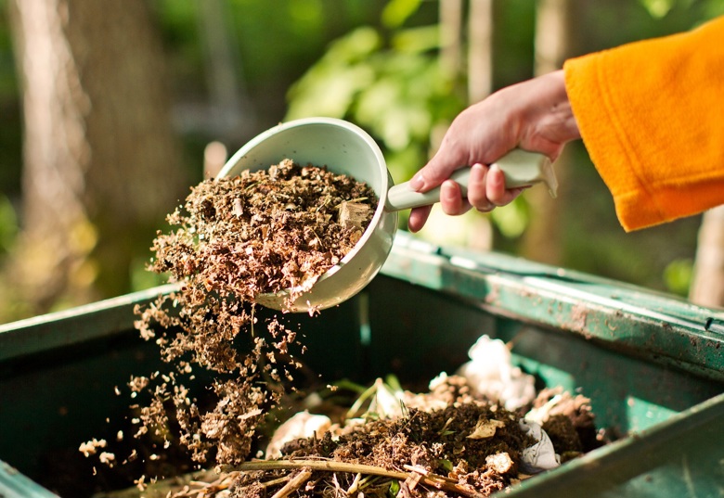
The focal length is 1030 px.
**In this image, is the white plastic scoop @ (371, 171) narrower than 7.6 cm? Write 1 for yes and 0 for no.**
0

**Please tell me how long the white plastic scoop @ (371, 171) is. Report lengths in centimeters.**
30.3 cm

**Determine the length of the plastic handle grip @ (510, 167). Report lengths in centimeters.**
14.5 cm

